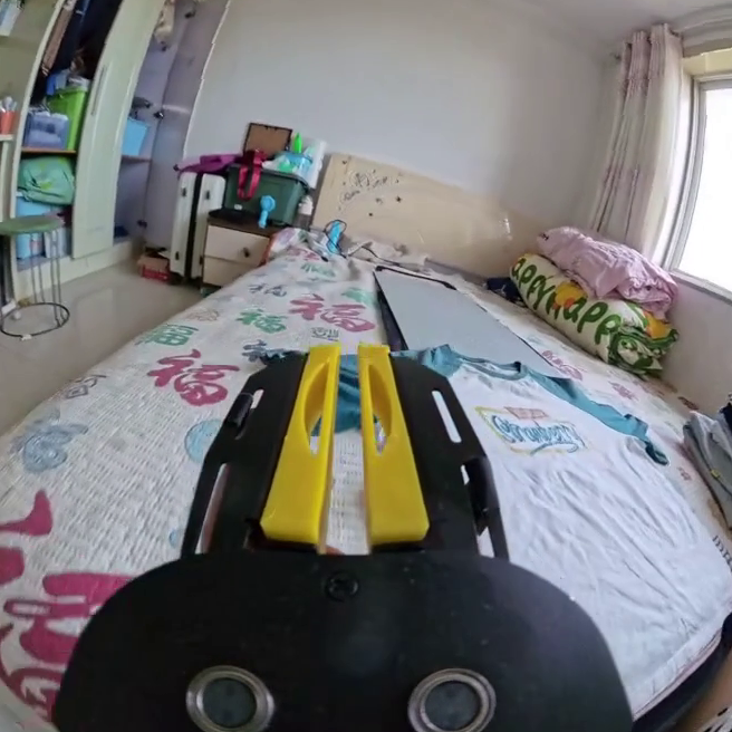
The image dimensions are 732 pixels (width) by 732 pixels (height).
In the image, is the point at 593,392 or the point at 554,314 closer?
the point at 593,392

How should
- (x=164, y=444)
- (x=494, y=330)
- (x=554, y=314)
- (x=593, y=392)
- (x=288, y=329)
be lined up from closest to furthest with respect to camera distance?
(x=164, y=444) < (x=288, y=329) < (x=593, y=392) < (x=494, y=330) < (x=554, y=314)

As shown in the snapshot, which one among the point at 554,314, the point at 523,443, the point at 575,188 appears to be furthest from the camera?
the point at 575,188

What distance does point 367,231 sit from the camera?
2988 mm

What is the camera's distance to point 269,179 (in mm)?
2446

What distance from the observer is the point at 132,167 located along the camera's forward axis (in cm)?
258.6

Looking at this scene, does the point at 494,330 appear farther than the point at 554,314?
No

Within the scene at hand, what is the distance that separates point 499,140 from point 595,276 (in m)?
1.893

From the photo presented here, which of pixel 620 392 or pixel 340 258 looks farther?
pixel 340 258

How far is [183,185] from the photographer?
226.1 centimetres

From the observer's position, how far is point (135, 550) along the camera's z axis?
0.258 metres

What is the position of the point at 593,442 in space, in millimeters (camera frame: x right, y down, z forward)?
(613, 215, 714)

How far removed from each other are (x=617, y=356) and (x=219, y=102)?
429.8cm

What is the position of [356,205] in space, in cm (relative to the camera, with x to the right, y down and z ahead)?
(-8.4, -159.7, 289.1)

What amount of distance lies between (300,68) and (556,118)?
2831mm

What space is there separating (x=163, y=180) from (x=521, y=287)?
13.070 ft

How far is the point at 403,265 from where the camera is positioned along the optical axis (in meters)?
2.599

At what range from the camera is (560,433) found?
71.7 centimetres

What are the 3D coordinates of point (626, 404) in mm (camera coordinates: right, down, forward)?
(1161, 192, 1121)

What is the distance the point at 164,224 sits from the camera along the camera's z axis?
290.5 cm

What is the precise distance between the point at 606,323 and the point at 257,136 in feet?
11.486

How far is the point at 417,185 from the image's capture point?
2.820m

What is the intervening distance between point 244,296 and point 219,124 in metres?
2.868
